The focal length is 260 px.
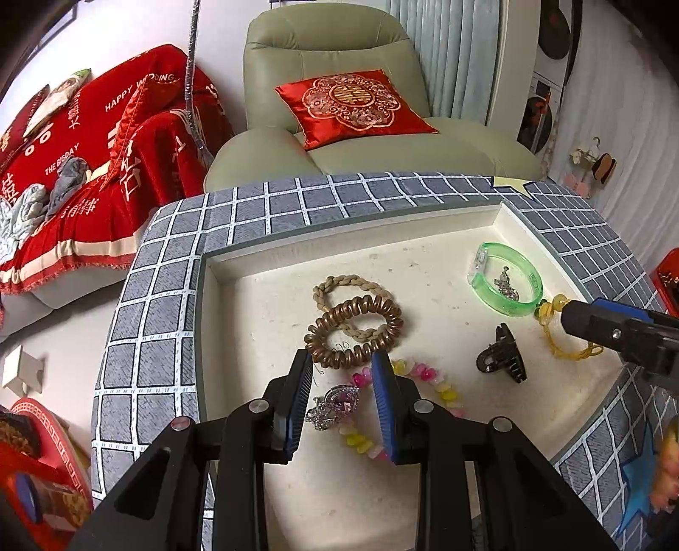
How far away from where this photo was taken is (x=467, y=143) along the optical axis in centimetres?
64.5

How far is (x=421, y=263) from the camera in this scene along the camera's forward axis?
21.1 cm

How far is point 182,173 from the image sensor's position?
55.0 cm

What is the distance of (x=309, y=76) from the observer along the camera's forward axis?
0.734 m

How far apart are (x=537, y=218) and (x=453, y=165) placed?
1.136ft

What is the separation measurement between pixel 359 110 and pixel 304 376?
78.4 cm

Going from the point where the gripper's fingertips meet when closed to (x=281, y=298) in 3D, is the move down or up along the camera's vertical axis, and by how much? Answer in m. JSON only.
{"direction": "up", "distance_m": 0.029}

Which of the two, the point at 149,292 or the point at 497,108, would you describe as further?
the point at 497,108

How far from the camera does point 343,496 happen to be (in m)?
0.107

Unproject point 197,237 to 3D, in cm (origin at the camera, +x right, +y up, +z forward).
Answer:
(-15.1, 5.6, 24.1)

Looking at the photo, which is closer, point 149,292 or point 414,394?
point 414,394

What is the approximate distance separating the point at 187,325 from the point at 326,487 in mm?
149

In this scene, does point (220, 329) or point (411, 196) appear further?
point (411, 196)

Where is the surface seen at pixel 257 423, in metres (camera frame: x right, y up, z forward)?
(-0.026, -0.041, 0.070)

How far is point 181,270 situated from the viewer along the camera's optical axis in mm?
209

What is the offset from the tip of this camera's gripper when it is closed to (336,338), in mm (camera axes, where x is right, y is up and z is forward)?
(-4, 3, 37)

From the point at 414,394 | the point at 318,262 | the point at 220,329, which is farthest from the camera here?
the point at 318,262

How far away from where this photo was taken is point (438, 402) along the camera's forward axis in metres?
0.138

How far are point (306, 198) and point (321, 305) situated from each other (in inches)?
6.26

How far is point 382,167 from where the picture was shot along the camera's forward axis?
0.539 meters

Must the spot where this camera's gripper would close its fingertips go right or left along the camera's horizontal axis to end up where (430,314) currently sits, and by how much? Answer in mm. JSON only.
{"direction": "right", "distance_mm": 63}

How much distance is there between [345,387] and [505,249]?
0.192 m

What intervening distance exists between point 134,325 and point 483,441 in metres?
0.242

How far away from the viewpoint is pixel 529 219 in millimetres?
272

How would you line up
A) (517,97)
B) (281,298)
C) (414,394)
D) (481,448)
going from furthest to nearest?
(517,97), (281,298), (414,394), (481,448)

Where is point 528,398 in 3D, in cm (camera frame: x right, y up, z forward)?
(12.8, -7.4, 13.5)

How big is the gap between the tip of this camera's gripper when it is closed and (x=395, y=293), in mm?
79
